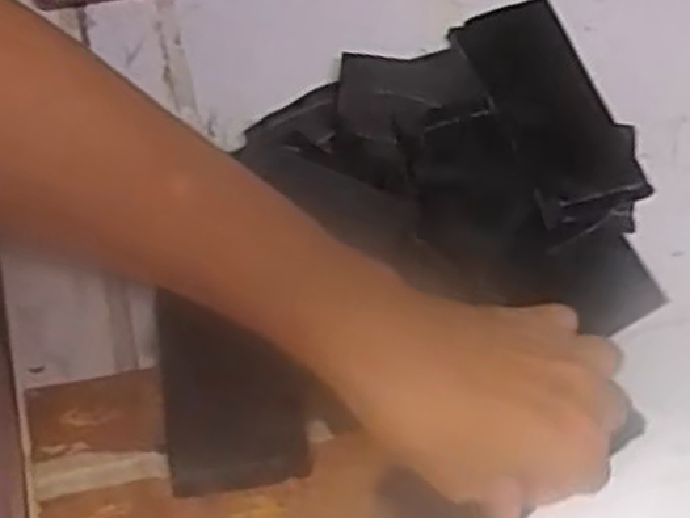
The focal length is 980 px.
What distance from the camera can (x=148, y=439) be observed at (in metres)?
0.395

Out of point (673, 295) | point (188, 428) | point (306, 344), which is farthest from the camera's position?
point (673, 295)

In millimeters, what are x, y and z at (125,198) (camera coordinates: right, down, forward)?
(-72, -19, 320)

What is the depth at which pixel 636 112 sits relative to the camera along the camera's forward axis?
1.521 ft

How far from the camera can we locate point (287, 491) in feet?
1.279

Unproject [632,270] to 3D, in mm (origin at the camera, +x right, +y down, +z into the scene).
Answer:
(128, 6, 440)

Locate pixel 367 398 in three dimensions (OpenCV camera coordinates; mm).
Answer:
(7, 45, 317)

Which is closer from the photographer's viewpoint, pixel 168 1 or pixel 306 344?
pixel 306 344

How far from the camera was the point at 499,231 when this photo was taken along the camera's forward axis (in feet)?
1.391

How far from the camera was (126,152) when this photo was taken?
320 millimetres

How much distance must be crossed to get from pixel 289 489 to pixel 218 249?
122mm

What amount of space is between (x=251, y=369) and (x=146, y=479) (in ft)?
0.200

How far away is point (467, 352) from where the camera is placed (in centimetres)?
32.5

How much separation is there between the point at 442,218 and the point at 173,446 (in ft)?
0.485

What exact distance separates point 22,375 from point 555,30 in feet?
0.963

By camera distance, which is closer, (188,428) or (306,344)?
(306,344)

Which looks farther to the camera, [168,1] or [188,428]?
[168,1]

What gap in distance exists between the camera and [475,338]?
1.085ft

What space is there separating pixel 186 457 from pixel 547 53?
25.1 cm

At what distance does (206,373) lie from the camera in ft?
1.329

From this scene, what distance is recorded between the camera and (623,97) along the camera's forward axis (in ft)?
1.530

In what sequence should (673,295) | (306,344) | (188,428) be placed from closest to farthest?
(306,344) < (188,428) < (673,295)

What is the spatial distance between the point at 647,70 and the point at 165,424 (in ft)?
0.918
